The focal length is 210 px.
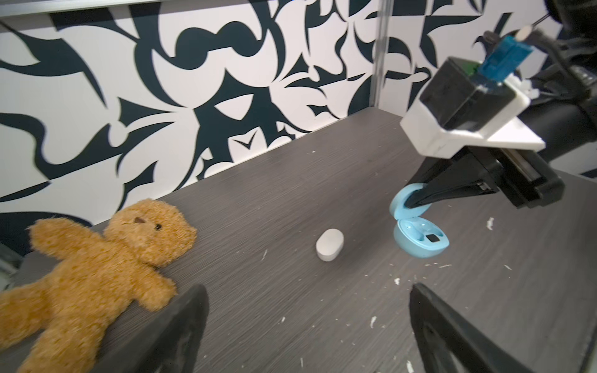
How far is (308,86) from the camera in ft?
2.449

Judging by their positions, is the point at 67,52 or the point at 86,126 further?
the point at 86,126

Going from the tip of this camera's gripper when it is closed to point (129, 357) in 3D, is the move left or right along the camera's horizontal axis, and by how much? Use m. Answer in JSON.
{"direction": "left", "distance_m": 0.048}

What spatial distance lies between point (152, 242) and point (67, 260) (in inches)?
4.25

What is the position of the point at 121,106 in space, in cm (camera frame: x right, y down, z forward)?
(-42.6, -15.4, 48.0)

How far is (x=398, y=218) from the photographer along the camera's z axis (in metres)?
0.218

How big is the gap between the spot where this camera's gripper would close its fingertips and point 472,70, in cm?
13.9

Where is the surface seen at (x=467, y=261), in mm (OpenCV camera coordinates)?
(278, 137, 362)

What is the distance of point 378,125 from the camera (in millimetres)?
773

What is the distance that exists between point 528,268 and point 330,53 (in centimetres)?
73.4

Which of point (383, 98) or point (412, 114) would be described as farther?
point (383, 98)

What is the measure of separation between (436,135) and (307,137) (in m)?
0.654

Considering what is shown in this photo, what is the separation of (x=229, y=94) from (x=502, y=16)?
2.465 ft

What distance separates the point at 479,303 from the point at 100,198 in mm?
822

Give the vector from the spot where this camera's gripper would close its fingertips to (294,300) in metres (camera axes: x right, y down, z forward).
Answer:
(-0.018, 0.136, 0.246)

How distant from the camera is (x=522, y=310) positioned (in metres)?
0.301

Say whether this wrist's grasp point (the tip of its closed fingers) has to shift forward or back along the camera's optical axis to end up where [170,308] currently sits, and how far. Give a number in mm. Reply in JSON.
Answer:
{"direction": "back", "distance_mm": 20}

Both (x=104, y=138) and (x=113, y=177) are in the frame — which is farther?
(x=113, y=177)

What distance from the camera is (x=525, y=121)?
154mm

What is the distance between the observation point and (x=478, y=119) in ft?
0.386

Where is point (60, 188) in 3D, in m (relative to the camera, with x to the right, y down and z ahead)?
(-0.564, 0.024, 0.480)

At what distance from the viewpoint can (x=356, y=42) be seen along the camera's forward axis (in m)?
0.786

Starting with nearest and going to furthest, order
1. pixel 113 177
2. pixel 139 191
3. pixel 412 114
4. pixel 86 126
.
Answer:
1. pixel 412 114
2. pixel 86 126
3. pixel 113 177
4. pixel 139 191

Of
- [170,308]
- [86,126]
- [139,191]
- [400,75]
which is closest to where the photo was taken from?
[170,308]

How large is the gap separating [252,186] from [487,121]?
0.525 m

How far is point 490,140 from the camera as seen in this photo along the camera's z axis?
13.1 centimetres

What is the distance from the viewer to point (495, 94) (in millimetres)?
106
